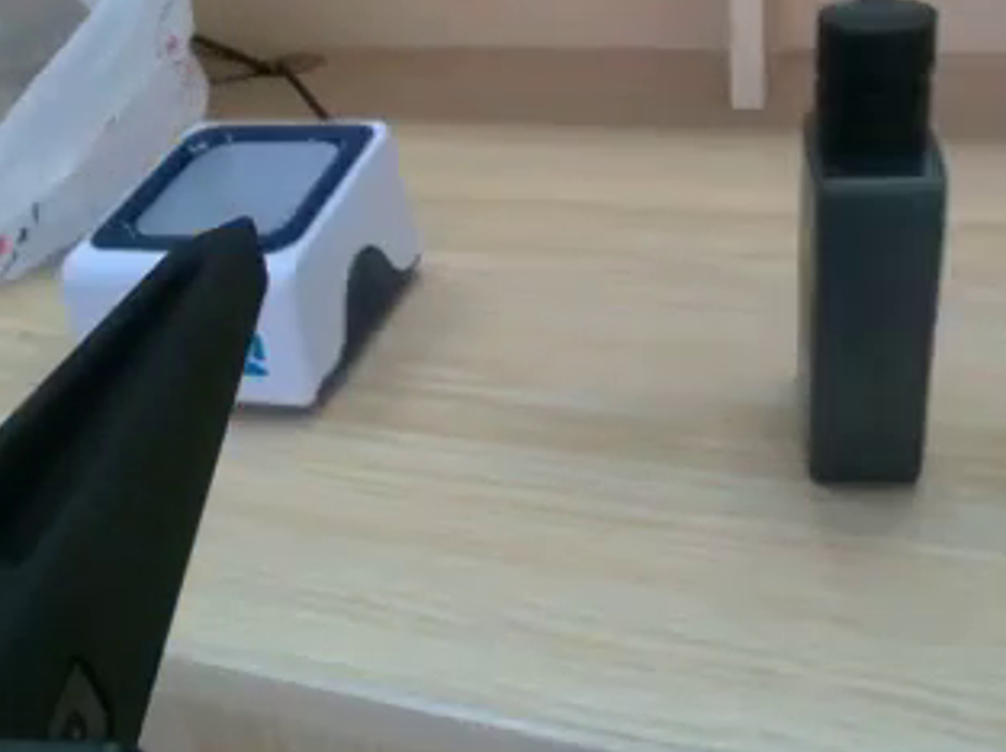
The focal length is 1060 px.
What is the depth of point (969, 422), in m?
0.342
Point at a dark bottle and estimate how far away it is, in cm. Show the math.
Pixel: (872, 232)
Edges: (801, 234), (942, 239)
Size in the image = √((942 − 801)² + (239 − 234)²) = 141 px
Physical size ≈ 3.6 cm
Depth = focal length × physical size / size in the image = 1060 × 3.6 / 141 = 27.1 cm
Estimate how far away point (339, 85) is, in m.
0.688
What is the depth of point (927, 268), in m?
0.272
